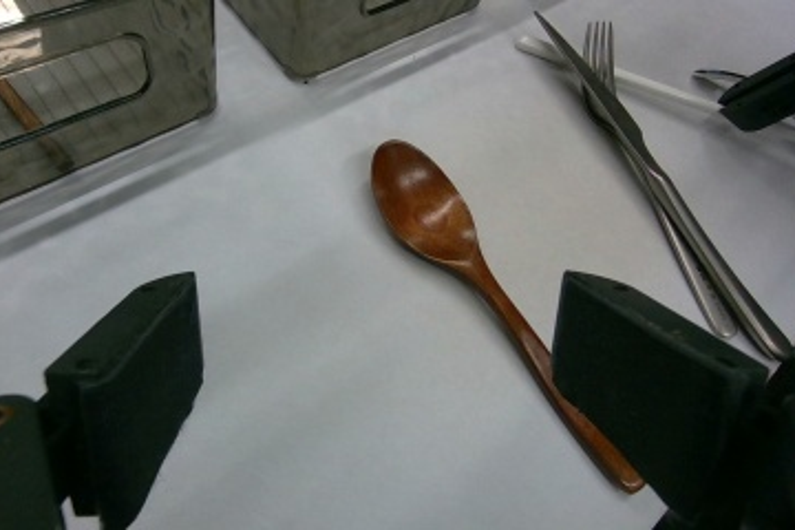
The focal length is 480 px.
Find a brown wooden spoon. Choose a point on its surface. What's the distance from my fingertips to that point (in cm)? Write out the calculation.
Where the fingertips would meet: at (380, 296), depth: about 11.4 cm
Brown wooden spoon: at (436, 221), depth: about 22.0 cm
Forward = object depth - fingertip depth = 22.0 - 11.4 = 10.6 cm
Right of the fingertips: about 3.4 cm
Down from the fingertips: about -2.7 cm
Total distance = sqrt(forward^2 + right^2 + down^2) = sqrt(10.6^2 + 3.4^2 + (-2.7)^2) = 11.5 cm
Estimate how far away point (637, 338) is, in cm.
7.6
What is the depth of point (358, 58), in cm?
27.2
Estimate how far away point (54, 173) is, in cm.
20.3
